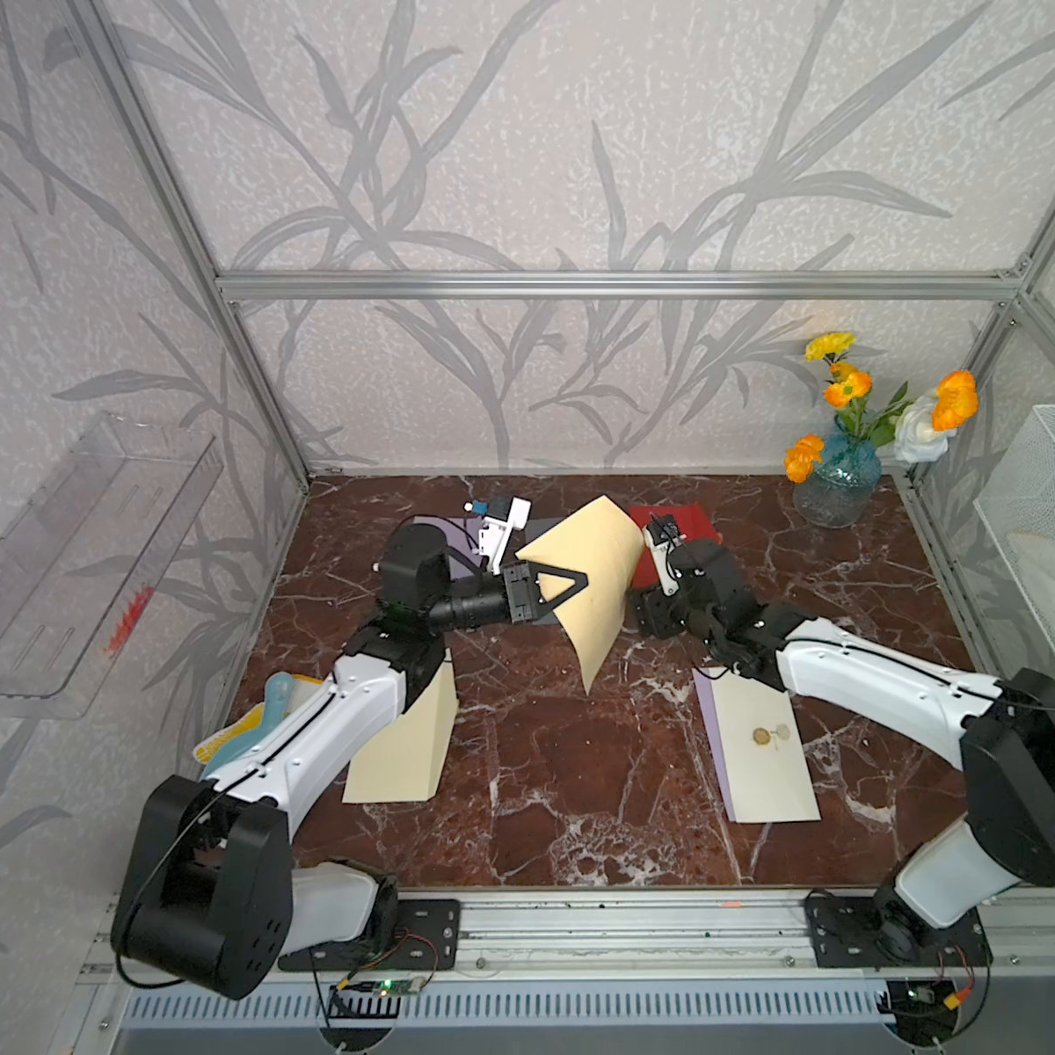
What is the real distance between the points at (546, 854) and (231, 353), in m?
0.881
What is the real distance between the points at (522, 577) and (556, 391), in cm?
55.2
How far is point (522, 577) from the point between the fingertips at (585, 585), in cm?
9.3
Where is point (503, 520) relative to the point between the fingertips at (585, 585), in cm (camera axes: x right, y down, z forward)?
-9.1, -7.4, -2.6
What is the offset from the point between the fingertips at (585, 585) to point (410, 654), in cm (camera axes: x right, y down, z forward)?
-16.7, 5.5, -12.7
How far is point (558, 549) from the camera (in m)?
0.743
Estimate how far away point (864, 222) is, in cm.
91.7
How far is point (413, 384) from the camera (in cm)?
112.1
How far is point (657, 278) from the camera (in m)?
0.975
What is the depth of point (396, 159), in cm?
84.8
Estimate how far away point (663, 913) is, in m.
0.773
